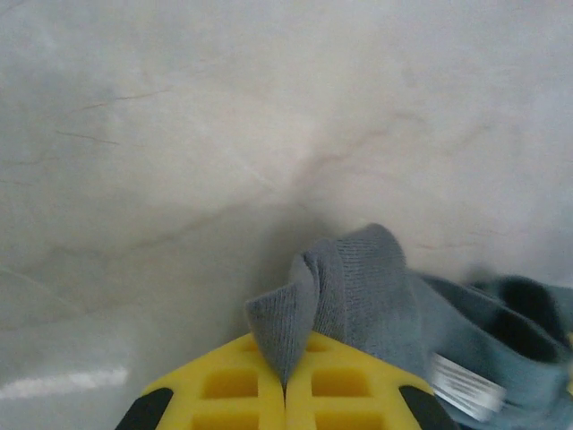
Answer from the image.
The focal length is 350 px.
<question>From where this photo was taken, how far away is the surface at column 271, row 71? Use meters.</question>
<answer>0.105 m</answer>
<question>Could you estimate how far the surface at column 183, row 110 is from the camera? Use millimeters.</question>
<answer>94 mm</answer>
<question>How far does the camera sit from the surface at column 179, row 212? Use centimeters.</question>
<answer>9.9 cm</answer>
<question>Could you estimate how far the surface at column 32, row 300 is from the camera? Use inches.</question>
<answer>3.3 in</answer>
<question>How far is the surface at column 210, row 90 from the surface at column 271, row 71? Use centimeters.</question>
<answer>2.1 cm</answer>
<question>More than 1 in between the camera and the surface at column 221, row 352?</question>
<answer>yes</answer>
